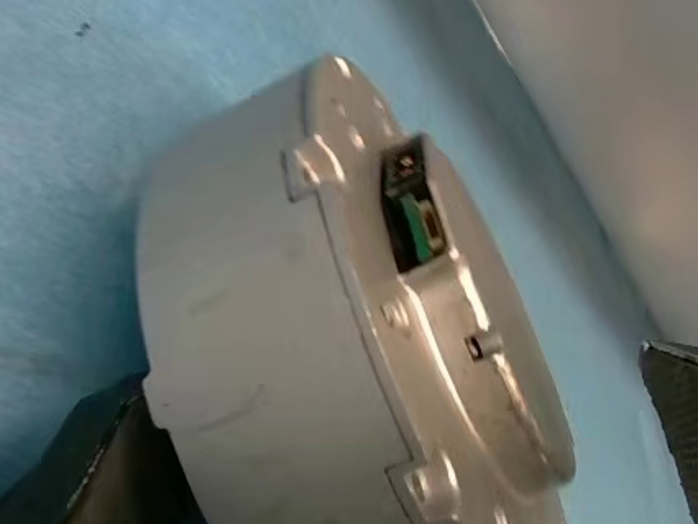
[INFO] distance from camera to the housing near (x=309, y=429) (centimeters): 7
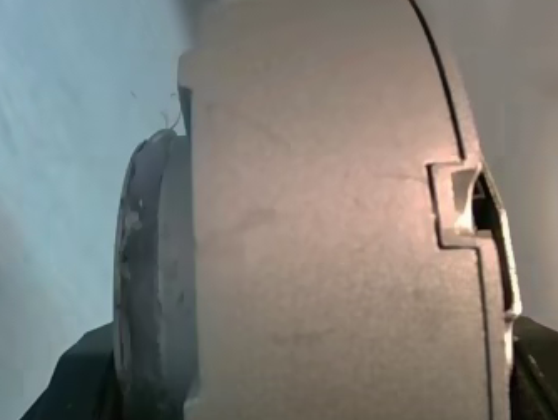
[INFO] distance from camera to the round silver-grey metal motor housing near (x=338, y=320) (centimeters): 7
